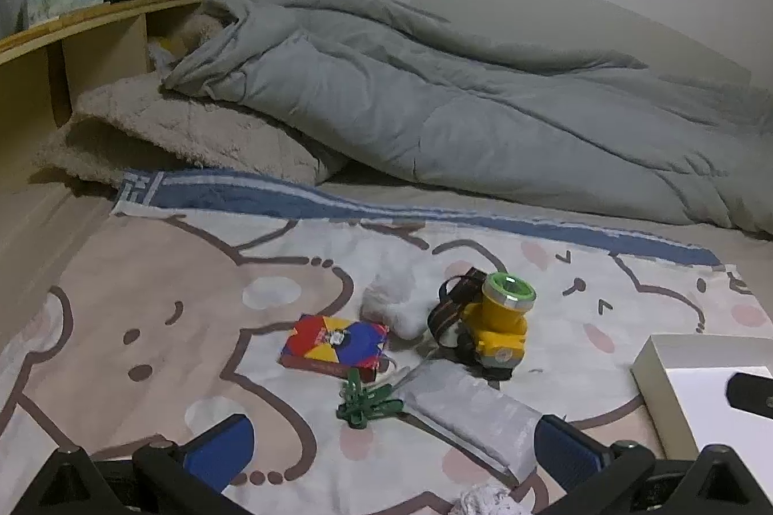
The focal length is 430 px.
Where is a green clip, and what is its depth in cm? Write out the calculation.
Location: (367, 402)
Edge pixels: (340, 391), (395, 417)
Apparent size = sqrt((395 - 340)^2 + (417 - 391)^2) = 61 px
Physical size: about 5.3 cm
Distance = focal length * physical size / apparent size = 430 * 5.3 / 61 = 37.4 cm
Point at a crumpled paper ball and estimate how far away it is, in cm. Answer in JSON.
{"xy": [485, 514], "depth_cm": 25.9}
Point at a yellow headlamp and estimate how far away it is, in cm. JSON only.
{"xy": [495, 322], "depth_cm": 38.9}
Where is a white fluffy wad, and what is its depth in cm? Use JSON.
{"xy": [395, 296], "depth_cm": 42.7}
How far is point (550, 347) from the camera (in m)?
0.43
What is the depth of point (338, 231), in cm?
51.8
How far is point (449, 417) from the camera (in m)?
0.34
